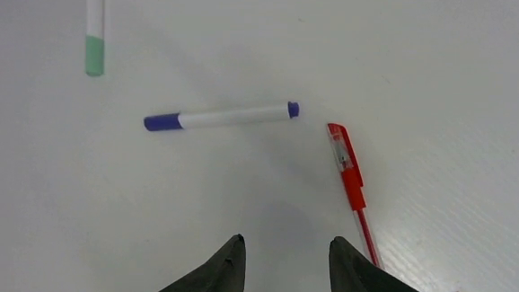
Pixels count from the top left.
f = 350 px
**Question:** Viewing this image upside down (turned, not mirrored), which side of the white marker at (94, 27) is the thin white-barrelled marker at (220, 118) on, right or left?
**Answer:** Left

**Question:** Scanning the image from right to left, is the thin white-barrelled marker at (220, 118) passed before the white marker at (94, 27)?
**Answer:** Yes

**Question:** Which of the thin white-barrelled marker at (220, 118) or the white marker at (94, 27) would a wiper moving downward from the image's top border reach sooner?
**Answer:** The white marker

